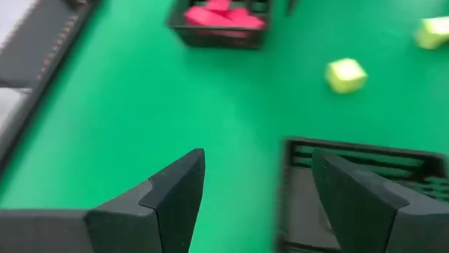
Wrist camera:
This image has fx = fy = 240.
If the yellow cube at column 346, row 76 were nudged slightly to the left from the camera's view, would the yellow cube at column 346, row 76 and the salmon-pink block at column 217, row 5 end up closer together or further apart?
Closer together.
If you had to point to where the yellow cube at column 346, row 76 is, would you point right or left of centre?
Right.
